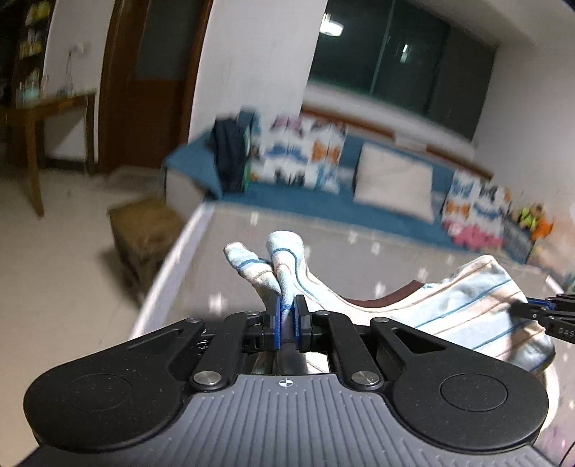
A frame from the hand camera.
Prompt: From where this photo was taken, how far away is the grey star-patterned table near (323, 259) (centimetres)?
Response: That's 46 cm.

Prompt: depth of the small wooden stool near (144, 230)
Give it in centimetres.
Response: Roughly 84 cm.

Prompt: Calculate the distance from the small wooden stool near (144, 230) to the grey star-patterned table near (323, 259). Give it in centimetres.
Response: My estimate is 68 cm.

Prompt: Between the spot at (295, 117) and the spot at (397, 36), which is at greater depth?
Response: It would be the spot at (397, 36).

Prompt: Say the depth of the spot at (275, 51). Give it in centimetres.
Response: Approximately 152 cm.

